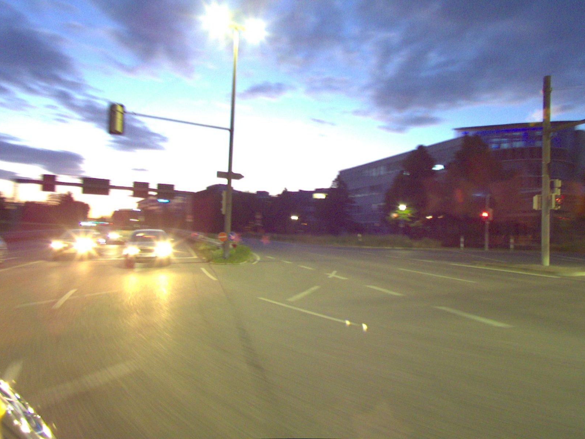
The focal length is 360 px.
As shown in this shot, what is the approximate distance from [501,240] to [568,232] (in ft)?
23.5

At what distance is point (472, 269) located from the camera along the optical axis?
1527 cm

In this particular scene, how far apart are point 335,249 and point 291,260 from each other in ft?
39.9

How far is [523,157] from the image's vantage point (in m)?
46.6

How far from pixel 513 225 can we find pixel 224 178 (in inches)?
1495

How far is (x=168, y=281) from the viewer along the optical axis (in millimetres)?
11080

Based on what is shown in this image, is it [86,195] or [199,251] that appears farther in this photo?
[86,195]

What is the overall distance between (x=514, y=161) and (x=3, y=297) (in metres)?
53.8

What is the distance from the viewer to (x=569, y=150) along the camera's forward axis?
47046mm

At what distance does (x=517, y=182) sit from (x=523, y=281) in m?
30.1

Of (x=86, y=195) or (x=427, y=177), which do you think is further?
(x=86, y=195)

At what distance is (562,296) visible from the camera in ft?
28.4

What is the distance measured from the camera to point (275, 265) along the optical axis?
16.5 meters

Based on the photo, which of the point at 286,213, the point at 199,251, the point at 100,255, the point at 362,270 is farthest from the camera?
the point at 286,213

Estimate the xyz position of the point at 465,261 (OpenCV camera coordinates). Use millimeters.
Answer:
(9221, 2184, 19145)

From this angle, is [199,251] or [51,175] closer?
[199,251]

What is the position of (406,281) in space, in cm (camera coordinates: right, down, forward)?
(358, 188, 1132)

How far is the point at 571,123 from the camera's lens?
14.3 m

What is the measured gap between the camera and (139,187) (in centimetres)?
5317

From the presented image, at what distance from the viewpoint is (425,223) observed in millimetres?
39452

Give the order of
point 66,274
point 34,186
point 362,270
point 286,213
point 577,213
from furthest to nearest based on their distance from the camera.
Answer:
1. point 286,213
2. point 34,186
3. point 577,213
4. point 362,270
5. point 66,274

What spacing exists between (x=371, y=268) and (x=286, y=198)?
63.4 meters

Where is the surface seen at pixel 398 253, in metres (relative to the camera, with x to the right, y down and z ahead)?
(7.65, 2.36, 26.01)
